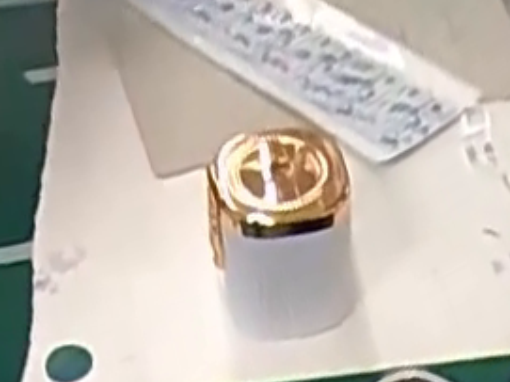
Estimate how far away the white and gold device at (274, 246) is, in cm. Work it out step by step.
Edges: (281, 129), (281, 340)
True span: about 8.9 cm
Span in pixels = 340 - 129 = 211 px
Focal length: about 1190 px
Distance = focal length * true span / span in pixels = 1190 * 8.9 / 211 = 50.2 cm
